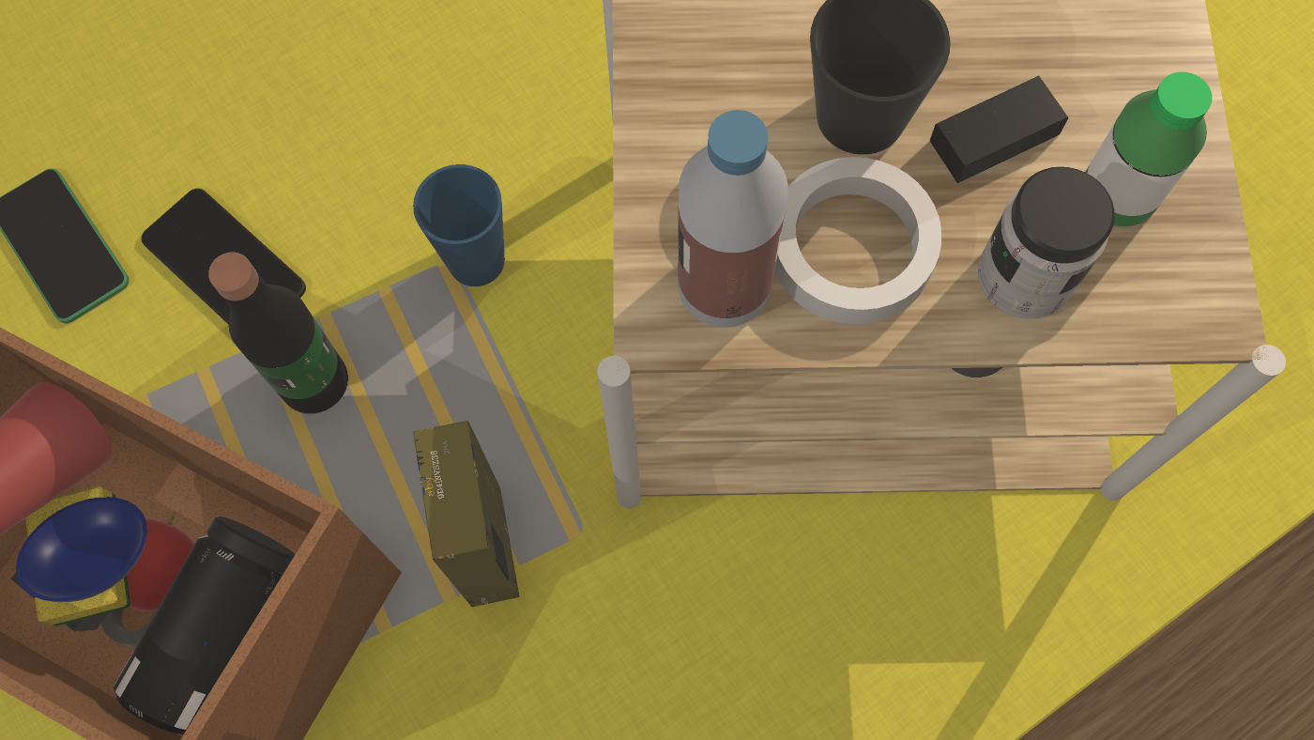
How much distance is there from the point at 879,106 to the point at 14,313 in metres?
0.804

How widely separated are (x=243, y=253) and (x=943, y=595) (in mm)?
671

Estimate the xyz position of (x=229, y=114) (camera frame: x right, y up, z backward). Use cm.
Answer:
(-39.7, 23.7, -124.6)

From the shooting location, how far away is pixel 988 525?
110.7cm

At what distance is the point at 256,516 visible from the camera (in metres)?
1.113

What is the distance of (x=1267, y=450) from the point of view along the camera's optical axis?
3.693 feet

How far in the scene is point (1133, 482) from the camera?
105.8cm

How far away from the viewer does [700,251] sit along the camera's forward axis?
741mm

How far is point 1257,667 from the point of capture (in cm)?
178.5

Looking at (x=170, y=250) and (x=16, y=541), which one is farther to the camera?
(x=170, y=250)

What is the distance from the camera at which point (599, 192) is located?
1214 millimetres

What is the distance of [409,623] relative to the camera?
1.085m

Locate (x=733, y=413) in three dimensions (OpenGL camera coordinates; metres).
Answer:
(0.056, -0.032, -0.976)

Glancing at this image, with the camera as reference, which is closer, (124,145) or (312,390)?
(312,390)

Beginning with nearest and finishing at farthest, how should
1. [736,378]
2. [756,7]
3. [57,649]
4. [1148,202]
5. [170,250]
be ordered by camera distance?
[1148,202] < [756,7] < [736,378] < [57,649] < [170,250]

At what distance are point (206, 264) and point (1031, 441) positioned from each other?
73.1cm

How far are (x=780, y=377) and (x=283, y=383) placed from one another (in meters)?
0.398
